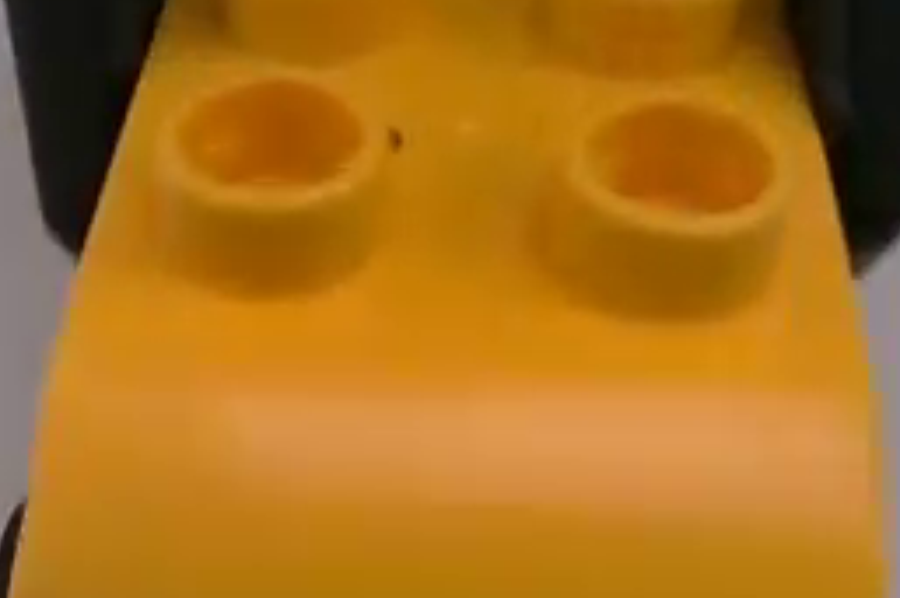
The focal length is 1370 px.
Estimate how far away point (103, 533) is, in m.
0.052
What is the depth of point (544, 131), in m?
0.062
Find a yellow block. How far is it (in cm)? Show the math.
Location: (453, 578)
Opposite edges: (45, 401), (874, 449)
Size in the image = sqrt((874 - 45)^2 + (449 - 401)^2) = 830 px
Real size ≈ 3.2 cm
Distance = focal length * real size / size in the image = 1370 * 3.2 / 830 = 5.3 cm
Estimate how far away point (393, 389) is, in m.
0.053
